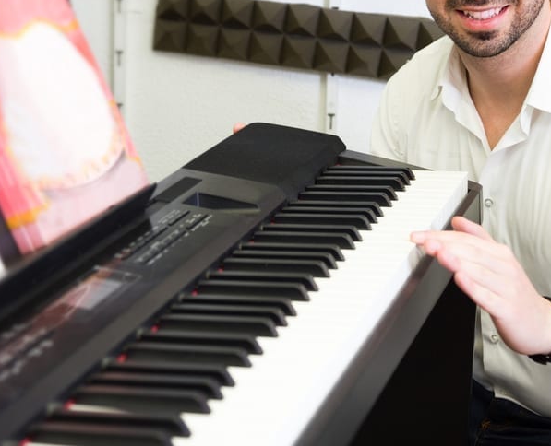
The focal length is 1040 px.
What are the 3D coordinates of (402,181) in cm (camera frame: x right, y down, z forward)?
(15, -5, 119)

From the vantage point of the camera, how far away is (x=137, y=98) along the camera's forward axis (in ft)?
8.23

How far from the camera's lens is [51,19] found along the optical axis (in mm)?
744

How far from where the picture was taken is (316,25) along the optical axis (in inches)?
92.2

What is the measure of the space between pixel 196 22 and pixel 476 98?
0.99 metres

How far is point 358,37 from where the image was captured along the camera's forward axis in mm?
2323

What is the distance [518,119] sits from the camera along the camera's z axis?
1442 millimetres

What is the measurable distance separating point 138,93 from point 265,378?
1938mm

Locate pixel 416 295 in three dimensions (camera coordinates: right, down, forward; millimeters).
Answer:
(124, 63, 912)

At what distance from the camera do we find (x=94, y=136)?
0.78 meters

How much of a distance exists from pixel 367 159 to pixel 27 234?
631 mm

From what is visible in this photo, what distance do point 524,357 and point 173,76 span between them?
128 cm

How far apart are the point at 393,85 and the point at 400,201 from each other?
2.10 ft

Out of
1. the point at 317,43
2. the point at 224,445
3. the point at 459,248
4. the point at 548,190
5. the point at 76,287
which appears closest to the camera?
the point at 224,445

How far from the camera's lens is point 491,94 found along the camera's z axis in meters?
1.56

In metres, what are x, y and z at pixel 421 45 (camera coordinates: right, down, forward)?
(0.32, -0.39, 2.28)

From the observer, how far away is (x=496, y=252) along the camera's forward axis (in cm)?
98

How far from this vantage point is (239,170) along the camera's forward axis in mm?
1107

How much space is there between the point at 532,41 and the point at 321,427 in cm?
97

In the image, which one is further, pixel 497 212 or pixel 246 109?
pixel 246 109

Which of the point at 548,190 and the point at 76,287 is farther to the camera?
the point at 548,190

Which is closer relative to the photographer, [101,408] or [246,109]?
[101,408]

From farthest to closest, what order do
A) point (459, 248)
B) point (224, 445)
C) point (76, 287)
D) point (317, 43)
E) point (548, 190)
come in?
1. point (317, 43)
2. point (548, 190)
3. point (459, 248)
4. point (76, 287)
5. point (224, 445)
